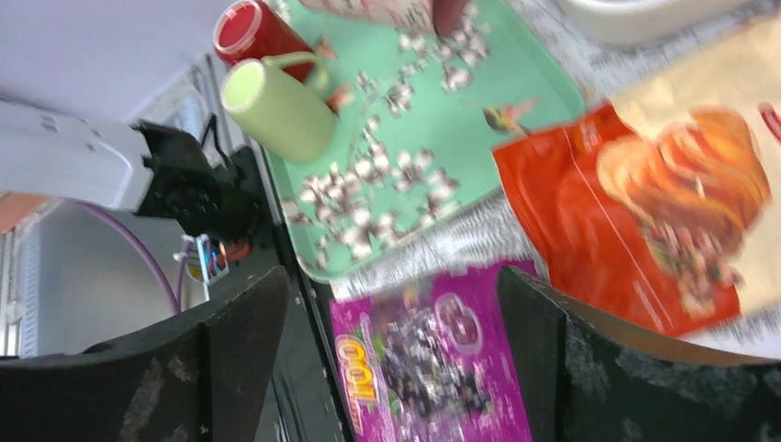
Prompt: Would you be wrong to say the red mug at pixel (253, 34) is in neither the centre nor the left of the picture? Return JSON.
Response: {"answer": "yes"}

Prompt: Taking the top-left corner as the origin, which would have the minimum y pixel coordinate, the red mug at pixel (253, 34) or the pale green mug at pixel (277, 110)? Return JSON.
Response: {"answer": "the red mug"}

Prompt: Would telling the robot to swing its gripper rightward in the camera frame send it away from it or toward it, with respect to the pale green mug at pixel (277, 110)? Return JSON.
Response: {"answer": "away from it"}

